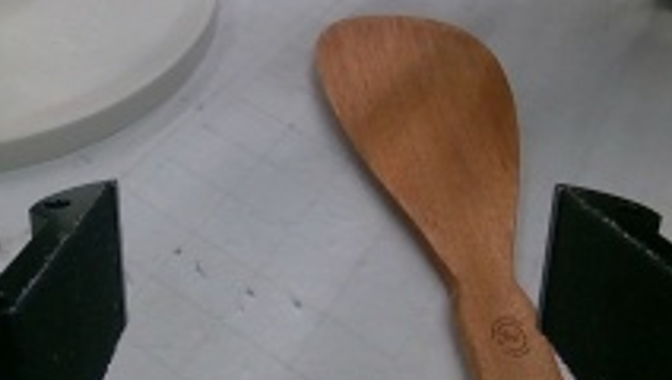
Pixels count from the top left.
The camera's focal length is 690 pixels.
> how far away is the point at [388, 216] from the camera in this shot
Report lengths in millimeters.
231mm
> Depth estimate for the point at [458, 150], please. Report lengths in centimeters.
24.9cm
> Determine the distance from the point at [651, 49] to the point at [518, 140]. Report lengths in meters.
0.115m
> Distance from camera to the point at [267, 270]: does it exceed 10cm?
yes
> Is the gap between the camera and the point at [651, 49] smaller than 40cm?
yes
